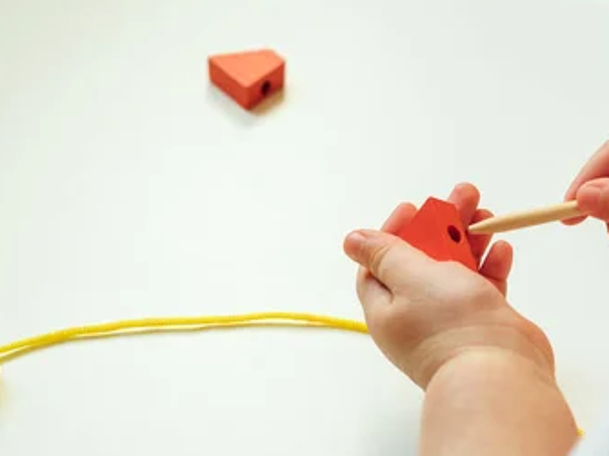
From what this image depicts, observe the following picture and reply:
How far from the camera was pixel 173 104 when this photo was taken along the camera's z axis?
0.76m

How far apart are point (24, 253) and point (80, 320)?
59mm

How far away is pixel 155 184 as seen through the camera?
0.70m

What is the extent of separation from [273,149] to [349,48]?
0.38 ft

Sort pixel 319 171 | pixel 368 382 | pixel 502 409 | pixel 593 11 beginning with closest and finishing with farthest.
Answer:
pixel 502 409, pixel 368 382, pixel 319 171, pixel 593 11

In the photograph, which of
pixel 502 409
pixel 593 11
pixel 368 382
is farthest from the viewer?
pixel 593 11

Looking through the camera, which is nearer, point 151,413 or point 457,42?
point 151,413

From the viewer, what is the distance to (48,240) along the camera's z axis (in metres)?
0.66

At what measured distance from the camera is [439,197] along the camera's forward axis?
709mm

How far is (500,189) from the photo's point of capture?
0.71 meters

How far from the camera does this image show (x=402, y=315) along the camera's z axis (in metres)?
0.56

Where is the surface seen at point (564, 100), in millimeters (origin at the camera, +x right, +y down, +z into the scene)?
(165, -81, 779)

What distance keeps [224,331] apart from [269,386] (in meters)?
0.04

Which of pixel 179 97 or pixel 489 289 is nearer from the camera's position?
pixel 489 289

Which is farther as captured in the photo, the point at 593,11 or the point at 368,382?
the point at 593,11

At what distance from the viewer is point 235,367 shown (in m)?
0.60

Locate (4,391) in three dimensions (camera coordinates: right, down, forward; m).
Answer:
(-0.14, 0.08, 0.59)

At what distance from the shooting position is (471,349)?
54 cm

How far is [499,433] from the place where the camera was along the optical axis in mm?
501

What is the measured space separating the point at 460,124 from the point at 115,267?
24cm

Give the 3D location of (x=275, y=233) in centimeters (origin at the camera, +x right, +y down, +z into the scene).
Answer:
(-2, 0, 68)

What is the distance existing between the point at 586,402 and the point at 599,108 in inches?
9.5

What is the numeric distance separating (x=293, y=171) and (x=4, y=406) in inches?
8.8
